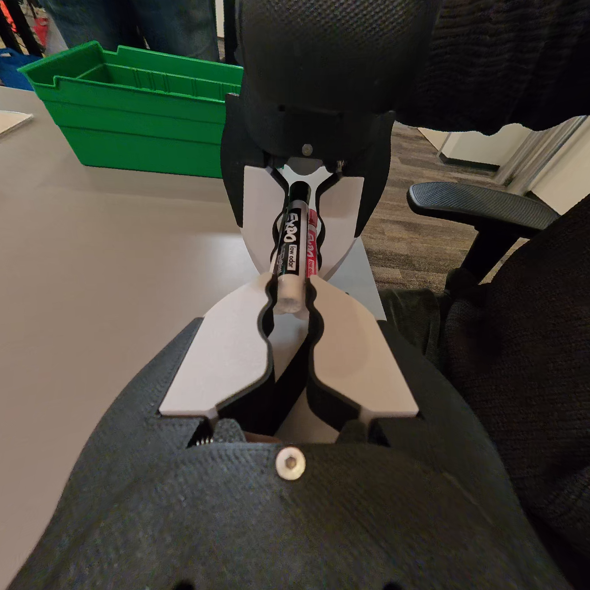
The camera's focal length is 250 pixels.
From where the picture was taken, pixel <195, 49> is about 72 cm away.
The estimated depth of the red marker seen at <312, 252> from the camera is 18 cm.
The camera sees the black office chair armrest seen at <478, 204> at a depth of 35 cm.
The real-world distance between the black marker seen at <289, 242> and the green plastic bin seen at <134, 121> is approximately 31 cm.
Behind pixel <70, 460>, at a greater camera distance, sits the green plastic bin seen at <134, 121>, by 16 cm.
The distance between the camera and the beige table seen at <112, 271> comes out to 24 cm.
